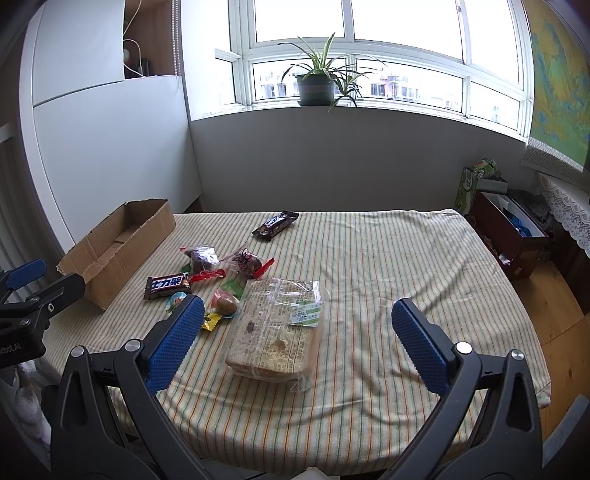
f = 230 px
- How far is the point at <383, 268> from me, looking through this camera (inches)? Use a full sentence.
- Looking through the camera, the point at <383, 268> is about 12.4 in away.
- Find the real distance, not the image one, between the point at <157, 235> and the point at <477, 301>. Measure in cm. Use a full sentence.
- The point at <157, 235> and the point at <477, 301> sit about 55.4 cm from each other.
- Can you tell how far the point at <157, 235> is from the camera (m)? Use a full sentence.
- The point at <157, 235> sits 0.387 m from the camera.
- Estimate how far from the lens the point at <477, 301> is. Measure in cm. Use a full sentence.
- Looking through the camera, the point at <477, 301> is about 22.9 cm away.
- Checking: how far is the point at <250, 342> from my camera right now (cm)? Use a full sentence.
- The point at <250, 342> appears at a camera distance of 19.3 cm.
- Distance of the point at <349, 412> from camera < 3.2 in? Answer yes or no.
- No
